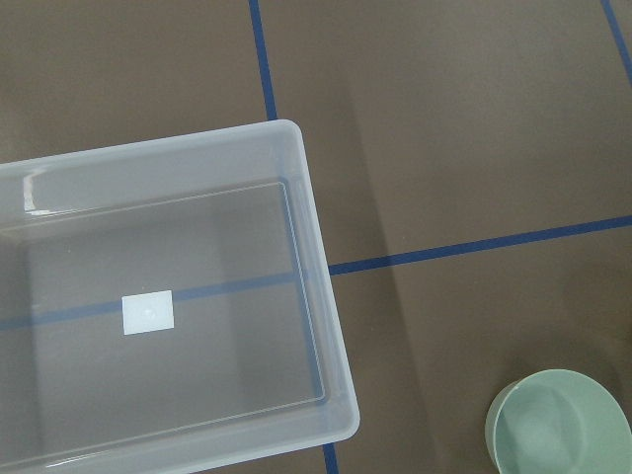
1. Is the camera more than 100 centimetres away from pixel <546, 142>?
Nope.
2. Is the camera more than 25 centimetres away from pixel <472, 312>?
Yep.
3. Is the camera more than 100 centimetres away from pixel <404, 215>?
Nope.
